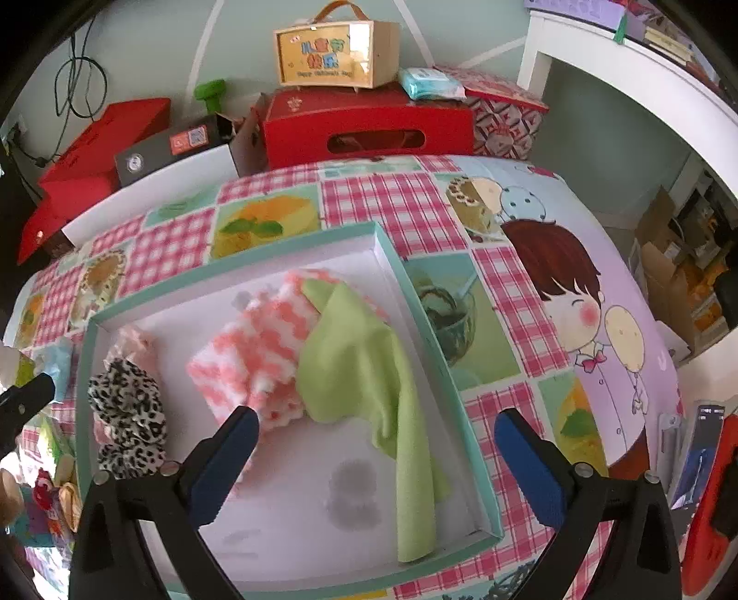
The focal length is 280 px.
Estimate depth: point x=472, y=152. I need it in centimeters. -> about 39.4 cm
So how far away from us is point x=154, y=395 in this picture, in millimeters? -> about 142 mm
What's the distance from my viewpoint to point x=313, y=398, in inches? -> about 5.6 in
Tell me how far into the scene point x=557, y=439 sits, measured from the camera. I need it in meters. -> about 0.156 m
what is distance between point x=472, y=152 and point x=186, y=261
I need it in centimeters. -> about 44.9 cm
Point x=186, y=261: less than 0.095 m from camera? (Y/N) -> N
